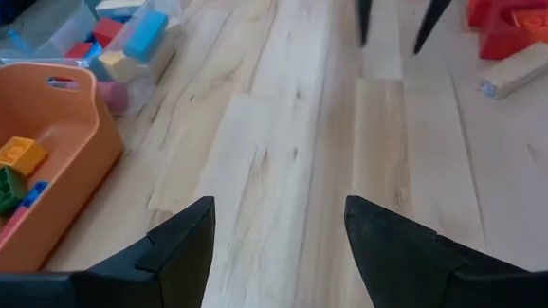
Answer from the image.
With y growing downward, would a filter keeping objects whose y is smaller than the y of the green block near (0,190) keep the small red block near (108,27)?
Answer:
Yes
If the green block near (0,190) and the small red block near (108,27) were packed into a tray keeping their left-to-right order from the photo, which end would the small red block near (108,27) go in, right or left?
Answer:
Right
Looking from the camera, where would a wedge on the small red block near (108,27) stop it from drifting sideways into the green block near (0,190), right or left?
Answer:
Left
